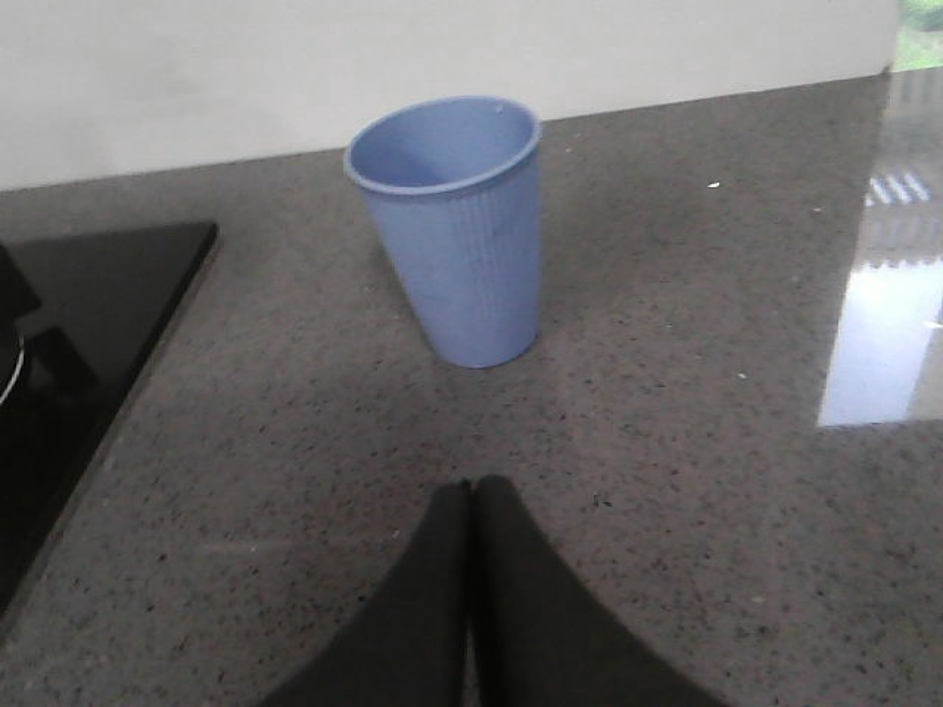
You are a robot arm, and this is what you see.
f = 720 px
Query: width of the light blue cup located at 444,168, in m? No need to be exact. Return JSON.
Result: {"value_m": 0.07}
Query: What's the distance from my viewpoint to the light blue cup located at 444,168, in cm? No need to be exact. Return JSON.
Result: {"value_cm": 35}
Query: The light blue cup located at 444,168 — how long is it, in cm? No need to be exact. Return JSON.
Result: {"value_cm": 12}
